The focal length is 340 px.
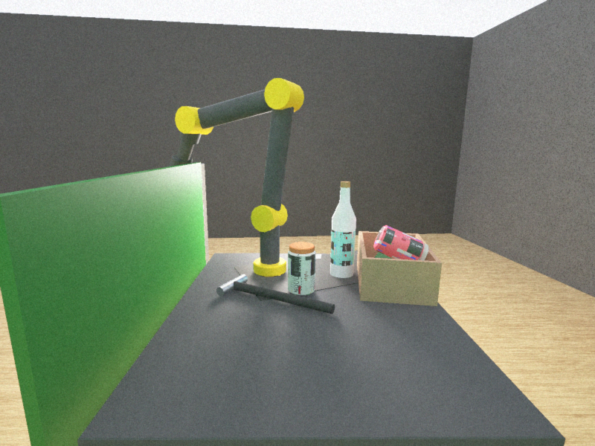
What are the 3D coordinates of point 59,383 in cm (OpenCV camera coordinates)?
(-34.9, 23.5, 49.6)

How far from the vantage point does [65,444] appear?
1.680 ft

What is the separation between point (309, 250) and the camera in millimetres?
919

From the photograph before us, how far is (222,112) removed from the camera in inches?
40.52

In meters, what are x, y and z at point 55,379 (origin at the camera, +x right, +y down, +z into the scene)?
(-0.349, 0.225, 0.488)

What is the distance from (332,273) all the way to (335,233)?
137 mm

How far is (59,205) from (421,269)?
783mm

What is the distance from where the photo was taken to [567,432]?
4.648 ft

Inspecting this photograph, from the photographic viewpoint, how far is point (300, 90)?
0.986 meters

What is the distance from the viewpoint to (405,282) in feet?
2.918

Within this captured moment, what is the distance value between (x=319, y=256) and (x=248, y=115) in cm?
57.1

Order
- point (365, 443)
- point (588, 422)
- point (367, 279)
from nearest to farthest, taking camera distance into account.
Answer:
point (365, 443)
point (367, 279)
point (588, 422)

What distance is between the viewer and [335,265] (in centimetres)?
107.7

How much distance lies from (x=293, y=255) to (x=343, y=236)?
204 mm

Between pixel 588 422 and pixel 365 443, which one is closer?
pixel 365 443

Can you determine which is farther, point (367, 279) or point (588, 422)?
point (588, 422)

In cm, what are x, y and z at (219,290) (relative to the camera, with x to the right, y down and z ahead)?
(-21.4, 18.5, 93.4)

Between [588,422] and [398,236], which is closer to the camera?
[398,236]

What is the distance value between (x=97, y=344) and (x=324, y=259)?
80.5cm

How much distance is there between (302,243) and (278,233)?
0.145 meters

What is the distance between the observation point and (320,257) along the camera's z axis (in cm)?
127.1

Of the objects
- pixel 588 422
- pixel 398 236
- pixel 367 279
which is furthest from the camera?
pixel 588 422

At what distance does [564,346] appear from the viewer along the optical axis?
2045 mm
